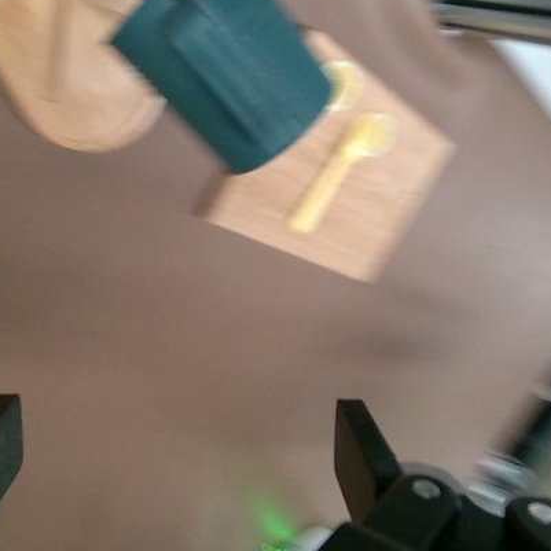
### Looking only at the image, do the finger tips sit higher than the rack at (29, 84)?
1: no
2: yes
1

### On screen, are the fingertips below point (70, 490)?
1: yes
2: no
2

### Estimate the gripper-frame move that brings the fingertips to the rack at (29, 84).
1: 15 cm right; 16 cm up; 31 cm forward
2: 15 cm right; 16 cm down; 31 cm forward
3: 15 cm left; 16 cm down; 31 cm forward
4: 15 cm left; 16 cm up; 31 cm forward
4

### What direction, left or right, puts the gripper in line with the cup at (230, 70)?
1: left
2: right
2

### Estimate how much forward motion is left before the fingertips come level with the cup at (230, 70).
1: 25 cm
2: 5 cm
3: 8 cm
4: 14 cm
3

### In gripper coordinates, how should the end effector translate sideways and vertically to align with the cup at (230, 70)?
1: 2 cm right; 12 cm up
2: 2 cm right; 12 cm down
1

